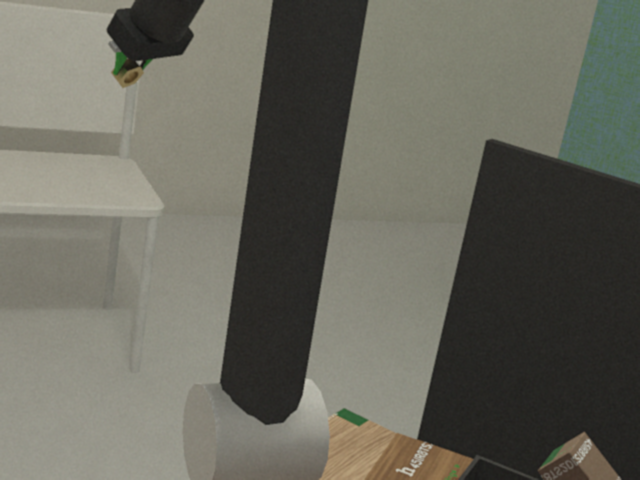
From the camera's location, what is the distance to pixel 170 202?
385.6 centimetres

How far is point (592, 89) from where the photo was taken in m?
2.844

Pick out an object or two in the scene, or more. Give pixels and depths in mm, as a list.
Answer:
- nut (128, 73): 1229 mm

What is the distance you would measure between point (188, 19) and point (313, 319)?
0.499 meters

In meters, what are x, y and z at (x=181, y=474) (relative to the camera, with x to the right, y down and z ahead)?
(-0.307, 0.520, 2.297)

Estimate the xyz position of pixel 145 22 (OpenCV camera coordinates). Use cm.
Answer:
(-19.6, -24.4, 116.1)

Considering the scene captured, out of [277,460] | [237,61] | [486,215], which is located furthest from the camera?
[237,61]

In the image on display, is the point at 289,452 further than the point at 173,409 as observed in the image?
No

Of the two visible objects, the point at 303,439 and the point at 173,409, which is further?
the point at 173,409

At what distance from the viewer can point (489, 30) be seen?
407.5 cm

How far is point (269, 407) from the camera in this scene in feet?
2.625

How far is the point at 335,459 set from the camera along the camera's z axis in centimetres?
112.8

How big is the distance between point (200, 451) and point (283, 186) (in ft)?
0.753

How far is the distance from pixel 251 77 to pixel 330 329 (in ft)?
3.647

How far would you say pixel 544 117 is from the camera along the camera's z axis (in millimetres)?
4328

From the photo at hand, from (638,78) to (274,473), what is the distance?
2.234 metres

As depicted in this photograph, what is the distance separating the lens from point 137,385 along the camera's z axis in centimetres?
263.3

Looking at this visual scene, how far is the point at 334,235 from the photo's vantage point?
13.003ft
